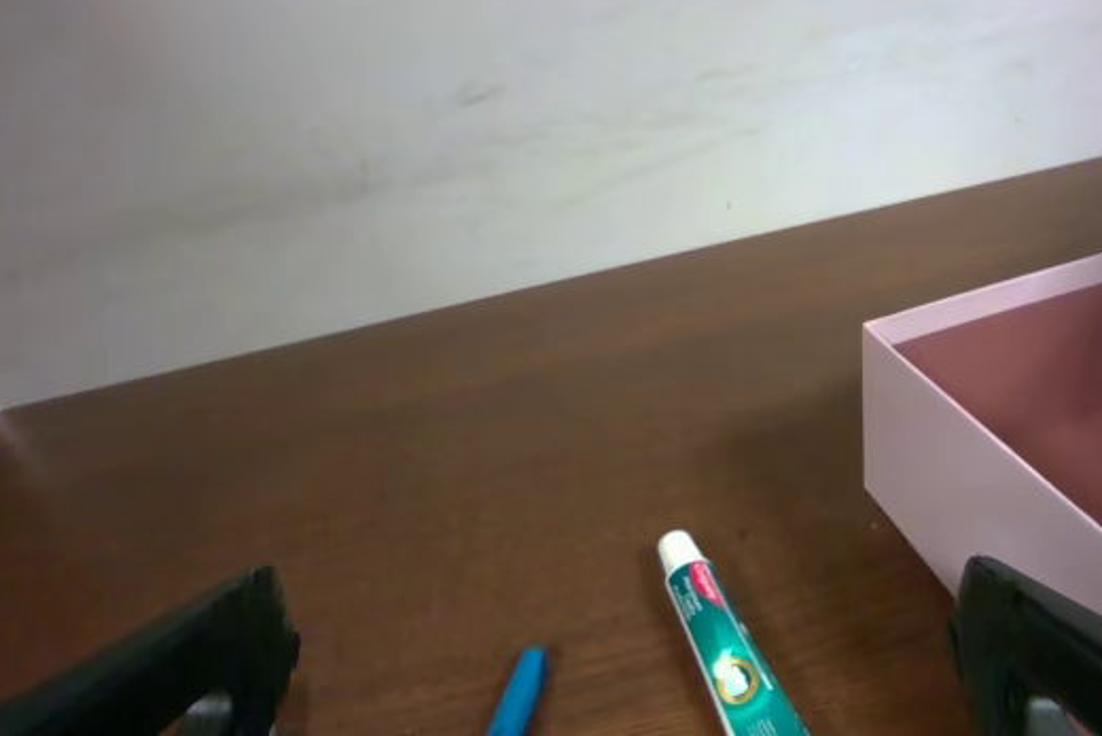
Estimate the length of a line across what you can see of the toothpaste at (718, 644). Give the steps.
Real size ≈ 2.1 cm
Endpoints: (695, 658), (745, 629)
Apparent size = √((745 - 695)² + (658 - 629)²) = 58 px
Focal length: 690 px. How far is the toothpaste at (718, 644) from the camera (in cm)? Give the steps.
Depth = focal length · real size / apparent size = 690 · 2.1 / 58 = 25.0 cm
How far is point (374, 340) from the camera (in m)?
0.583
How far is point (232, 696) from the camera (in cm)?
8.2
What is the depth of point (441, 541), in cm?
35.8
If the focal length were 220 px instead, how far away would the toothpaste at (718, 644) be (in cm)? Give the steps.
Depth = focal length · real size / apparent size = 220 · 2.1 / 58 = 8.0 cm
